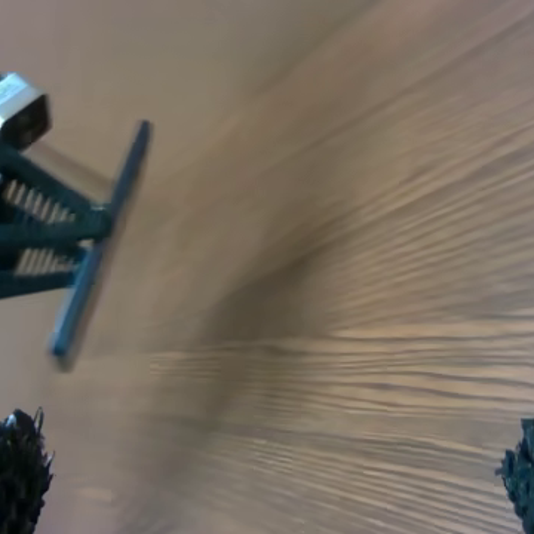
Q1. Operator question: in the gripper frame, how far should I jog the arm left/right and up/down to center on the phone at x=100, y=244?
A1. 10.8 cm left / 3.1 cm down

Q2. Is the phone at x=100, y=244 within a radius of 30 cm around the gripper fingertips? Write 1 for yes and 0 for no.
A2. 1

